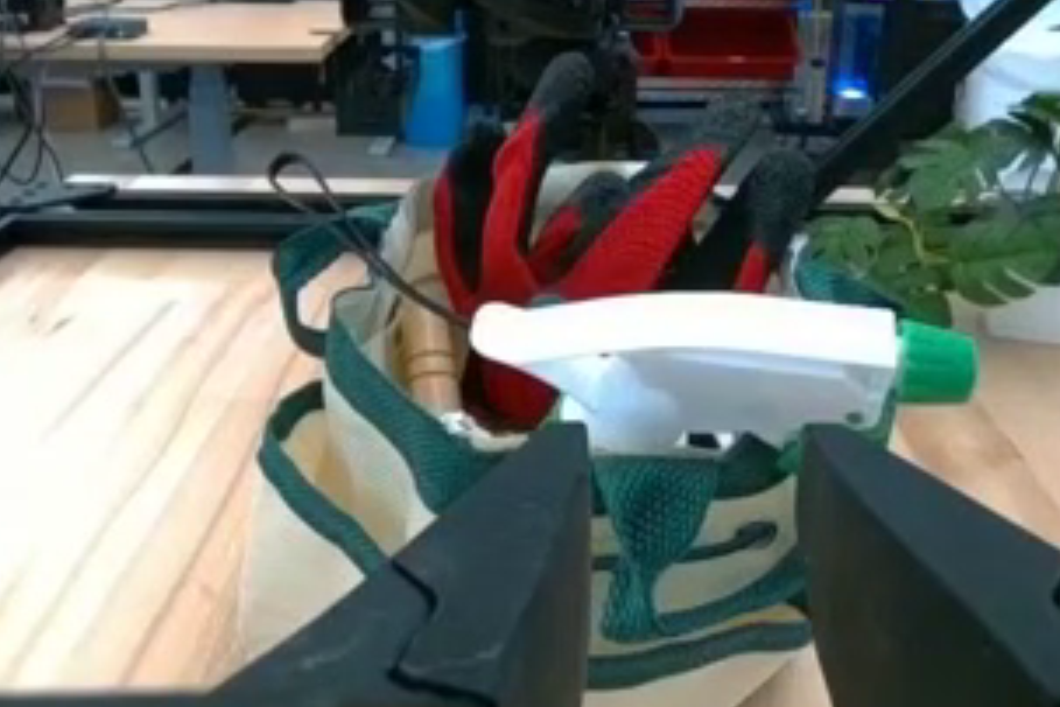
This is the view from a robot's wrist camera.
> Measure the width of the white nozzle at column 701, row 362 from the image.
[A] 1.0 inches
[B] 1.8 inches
[A]
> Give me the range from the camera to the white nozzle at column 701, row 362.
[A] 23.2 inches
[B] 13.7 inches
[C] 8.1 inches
[C]
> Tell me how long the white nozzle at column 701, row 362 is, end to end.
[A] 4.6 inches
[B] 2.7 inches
[B]
